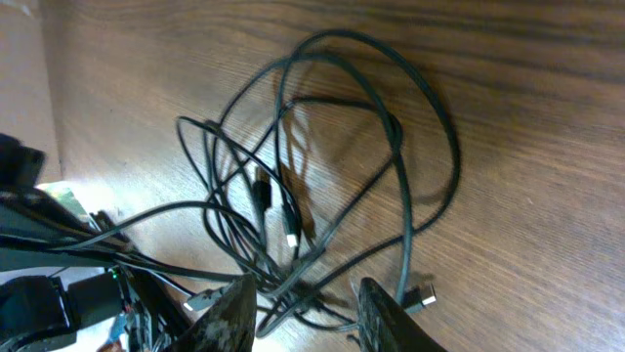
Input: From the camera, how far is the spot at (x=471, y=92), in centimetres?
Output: 13.1 centimetres
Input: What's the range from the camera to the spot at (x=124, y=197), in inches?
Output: 19.0 inches
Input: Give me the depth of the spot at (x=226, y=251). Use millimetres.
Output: 265 millimetres
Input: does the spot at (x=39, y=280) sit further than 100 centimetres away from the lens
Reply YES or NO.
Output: NO
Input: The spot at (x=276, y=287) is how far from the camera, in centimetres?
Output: 22.5 centimetres
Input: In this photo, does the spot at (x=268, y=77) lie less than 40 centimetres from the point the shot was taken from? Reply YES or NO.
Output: YES
